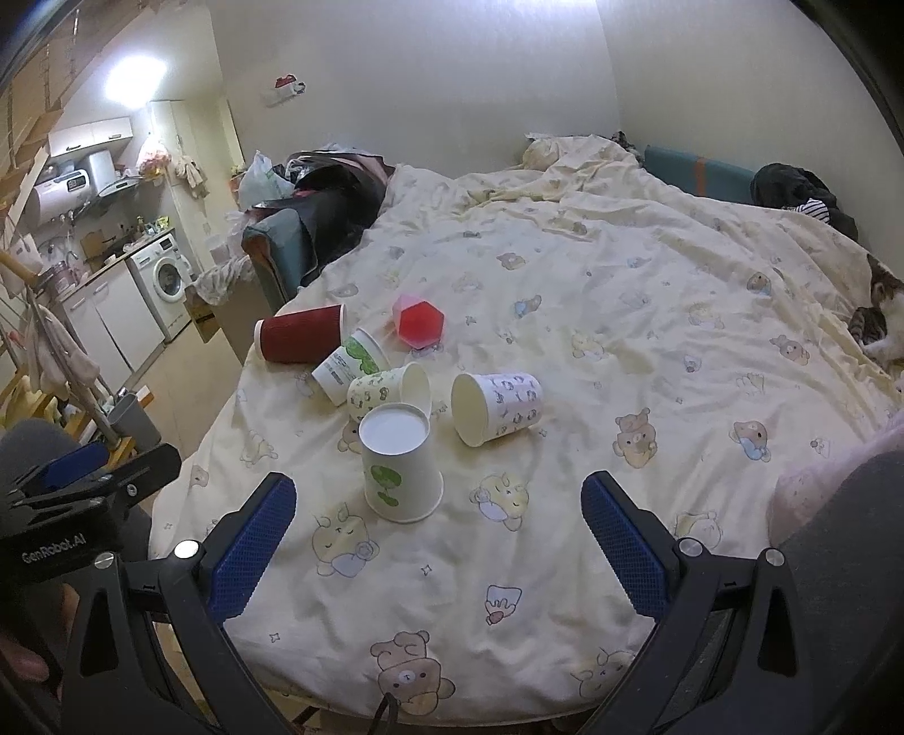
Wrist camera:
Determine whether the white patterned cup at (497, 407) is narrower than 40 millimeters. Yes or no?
No.
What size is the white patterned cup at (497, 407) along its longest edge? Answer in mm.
89
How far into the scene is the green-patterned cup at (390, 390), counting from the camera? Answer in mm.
334
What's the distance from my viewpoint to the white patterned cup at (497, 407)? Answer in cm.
29.6
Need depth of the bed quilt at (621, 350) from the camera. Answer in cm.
39.4
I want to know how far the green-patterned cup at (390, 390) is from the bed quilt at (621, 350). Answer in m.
0.287
